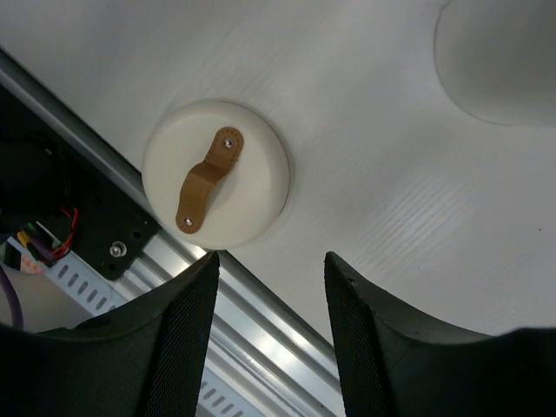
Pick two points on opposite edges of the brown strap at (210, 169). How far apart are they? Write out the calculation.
True size ≈ 8.1 cm
Edges: (179, 227), (234, 127)
Size in pixels = √((234 − 179)² + (227 − 127)²) = 114 px
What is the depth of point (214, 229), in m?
0.24
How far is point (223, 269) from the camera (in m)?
0.28
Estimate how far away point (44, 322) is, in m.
0.33
